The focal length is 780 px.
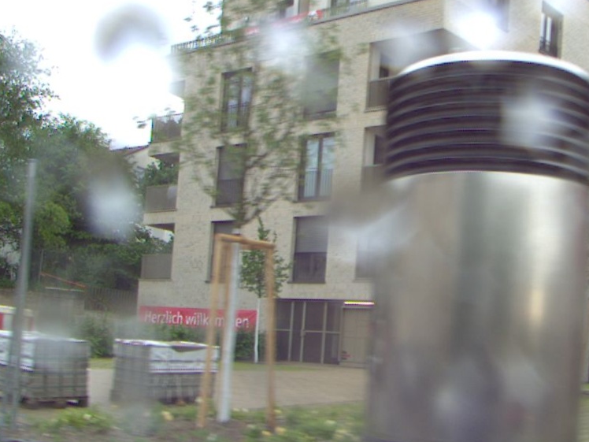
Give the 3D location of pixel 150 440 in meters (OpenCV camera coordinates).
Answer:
(-1.37, 2.00, 7.29)

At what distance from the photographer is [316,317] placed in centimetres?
3013

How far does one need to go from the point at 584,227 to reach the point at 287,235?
2314 cm

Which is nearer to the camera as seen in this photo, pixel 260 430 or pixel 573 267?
pixel 573 267

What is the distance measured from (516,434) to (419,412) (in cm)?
71

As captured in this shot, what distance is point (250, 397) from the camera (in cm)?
1240

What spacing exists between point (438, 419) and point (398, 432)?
393 millimetres

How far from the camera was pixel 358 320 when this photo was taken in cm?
2653

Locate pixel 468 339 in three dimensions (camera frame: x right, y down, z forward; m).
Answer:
(1.27, 0.82, 5.54)

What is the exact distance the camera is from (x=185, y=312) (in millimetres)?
31534

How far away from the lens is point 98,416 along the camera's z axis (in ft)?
27.0

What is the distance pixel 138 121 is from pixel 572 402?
4.93 m

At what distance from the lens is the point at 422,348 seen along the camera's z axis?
567cm

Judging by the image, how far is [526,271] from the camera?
5561mm

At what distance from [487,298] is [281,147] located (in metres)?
3.36

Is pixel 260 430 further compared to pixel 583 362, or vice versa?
pixel 260 430

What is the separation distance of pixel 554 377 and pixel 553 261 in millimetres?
823

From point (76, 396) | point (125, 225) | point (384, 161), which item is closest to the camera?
point (384, 161)

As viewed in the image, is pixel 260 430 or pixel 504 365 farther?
pixel 260 430

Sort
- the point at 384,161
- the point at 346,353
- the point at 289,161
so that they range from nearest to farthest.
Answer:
the point at 384,161
the point at 289,161
the point at 346,353

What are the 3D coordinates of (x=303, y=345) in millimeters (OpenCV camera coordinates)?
(343, 4327, 27844)

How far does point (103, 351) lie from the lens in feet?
73.0

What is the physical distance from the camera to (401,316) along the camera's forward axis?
5.89 meters
